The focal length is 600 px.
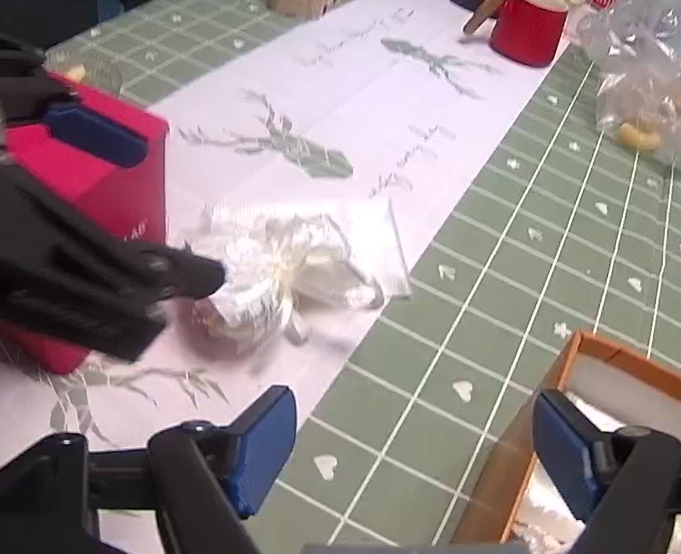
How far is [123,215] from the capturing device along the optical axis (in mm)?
324

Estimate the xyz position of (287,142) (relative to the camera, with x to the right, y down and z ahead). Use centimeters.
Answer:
(-4.8, -11.9, 53.3)

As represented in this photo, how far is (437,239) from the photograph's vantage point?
1.564ft

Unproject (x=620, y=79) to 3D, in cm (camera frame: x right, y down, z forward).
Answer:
(31.8, -22.7, 61.9)

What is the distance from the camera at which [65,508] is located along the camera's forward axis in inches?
2.87

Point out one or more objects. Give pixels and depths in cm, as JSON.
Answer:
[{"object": "pink box", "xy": [103, 189], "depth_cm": 29.6}]

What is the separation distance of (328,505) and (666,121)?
55.0cm

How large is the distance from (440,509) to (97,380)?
212 mm

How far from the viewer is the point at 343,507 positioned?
0.314 m

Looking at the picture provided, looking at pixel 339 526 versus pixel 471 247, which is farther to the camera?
pixel 471 247

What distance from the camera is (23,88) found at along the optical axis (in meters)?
0.195

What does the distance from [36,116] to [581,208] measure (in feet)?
1.588

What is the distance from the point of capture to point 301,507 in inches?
12.23

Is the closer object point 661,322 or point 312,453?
point 312,453

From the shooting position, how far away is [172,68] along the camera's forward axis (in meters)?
0.593

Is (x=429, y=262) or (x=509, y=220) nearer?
(x=429, y=262)

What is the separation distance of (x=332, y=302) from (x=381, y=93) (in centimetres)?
31.9

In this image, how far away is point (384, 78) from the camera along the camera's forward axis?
0.650 meters
